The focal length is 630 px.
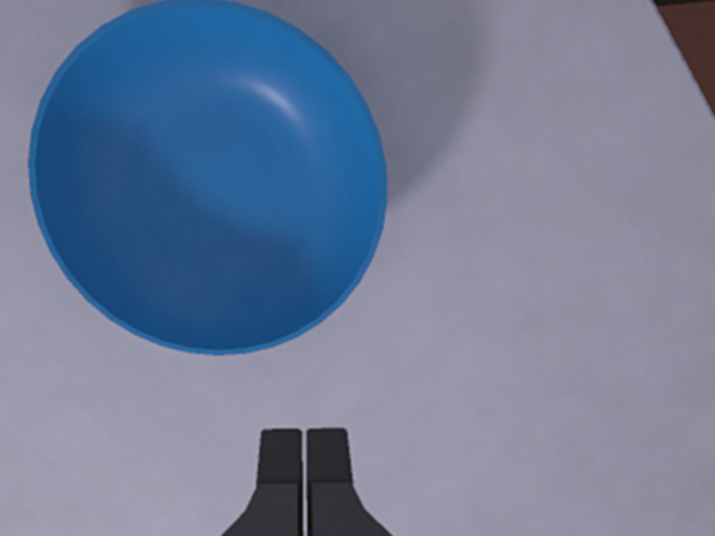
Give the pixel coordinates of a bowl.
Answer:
(207, 176)

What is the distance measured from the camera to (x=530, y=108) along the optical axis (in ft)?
1.034

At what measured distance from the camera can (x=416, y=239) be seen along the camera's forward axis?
0.333 m

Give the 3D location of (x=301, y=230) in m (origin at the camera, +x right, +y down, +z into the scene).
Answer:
(-0.029, -0.019, 0.320)

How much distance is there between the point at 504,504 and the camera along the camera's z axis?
0.394m

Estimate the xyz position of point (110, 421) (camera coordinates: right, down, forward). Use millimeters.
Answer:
(-145, 90, 357)

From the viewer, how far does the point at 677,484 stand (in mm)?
396

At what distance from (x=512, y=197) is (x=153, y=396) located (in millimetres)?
225

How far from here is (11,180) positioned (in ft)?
1.012

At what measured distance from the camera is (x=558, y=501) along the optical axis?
1.297 feet

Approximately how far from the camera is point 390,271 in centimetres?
33.8

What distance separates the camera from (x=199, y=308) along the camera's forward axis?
31.5 cm

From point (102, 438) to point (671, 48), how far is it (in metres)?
0.361
